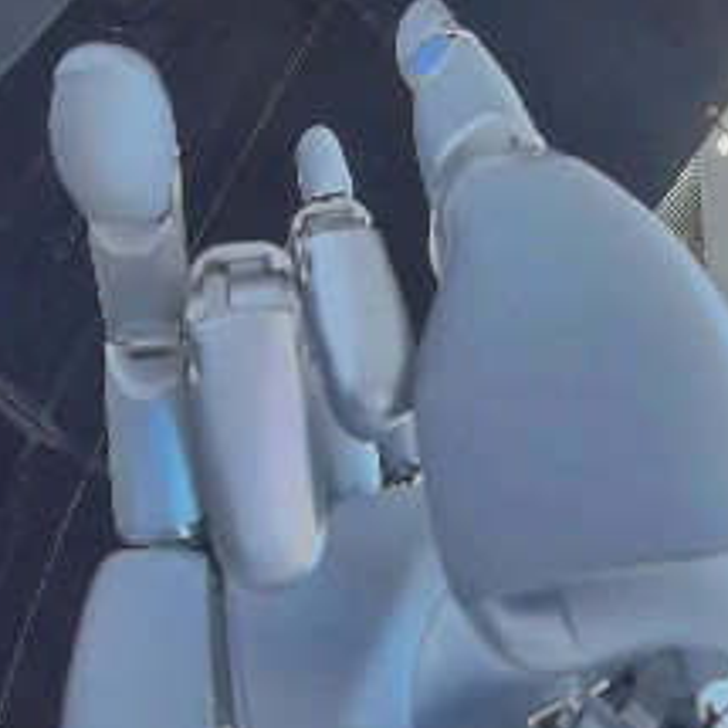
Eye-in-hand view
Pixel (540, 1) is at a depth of 0.81 metres.
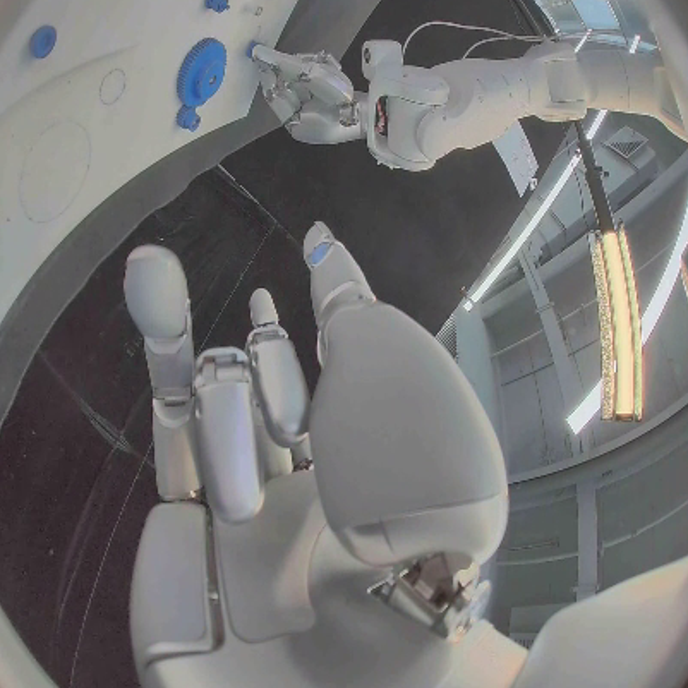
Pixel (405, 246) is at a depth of 1.03 metres.
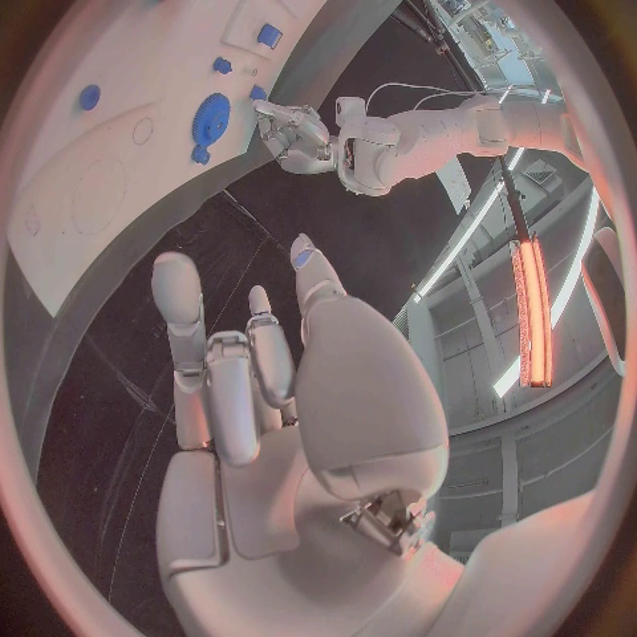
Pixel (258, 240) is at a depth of 0.91 metres.
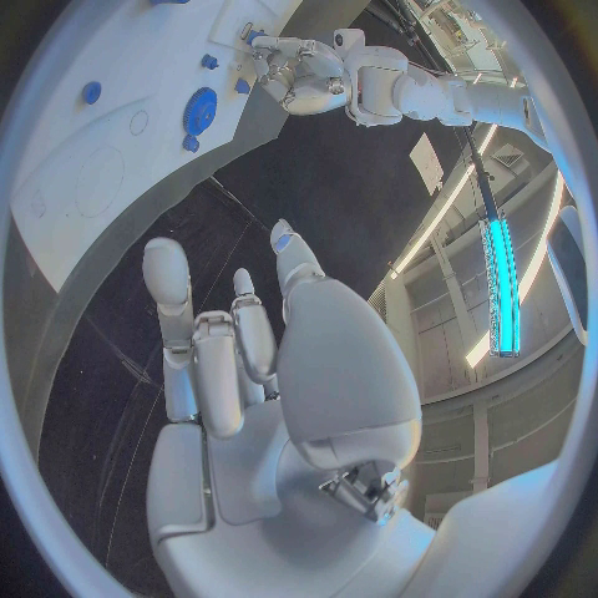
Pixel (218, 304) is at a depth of 0.74 metres.
